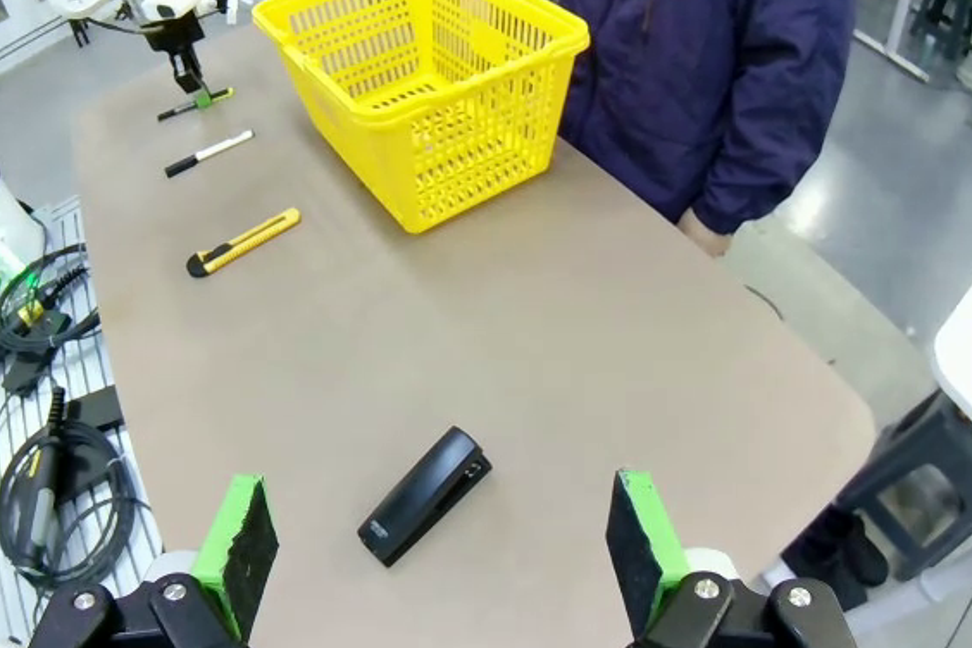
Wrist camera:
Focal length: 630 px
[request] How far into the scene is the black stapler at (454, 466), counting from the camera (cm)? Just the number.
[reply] 45.2
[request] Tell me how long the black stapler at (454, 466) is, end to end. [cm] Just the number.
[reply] 11.3
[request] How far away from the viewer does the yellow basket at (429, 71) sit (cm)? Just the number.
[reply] 85.7
